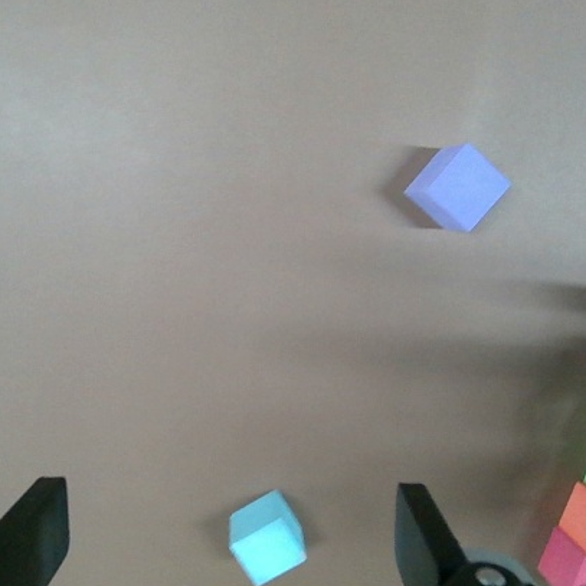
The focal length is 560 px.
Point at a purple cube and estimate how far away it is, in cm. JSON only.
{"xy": [457, 189], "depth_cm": 52.3}
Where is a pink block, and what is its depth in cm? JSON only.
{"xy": [566, 566], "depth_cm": 64.3}
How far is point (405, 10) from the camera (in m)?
0.548
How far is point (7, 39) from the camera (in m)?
0.531
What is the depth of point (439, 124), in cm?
57.1
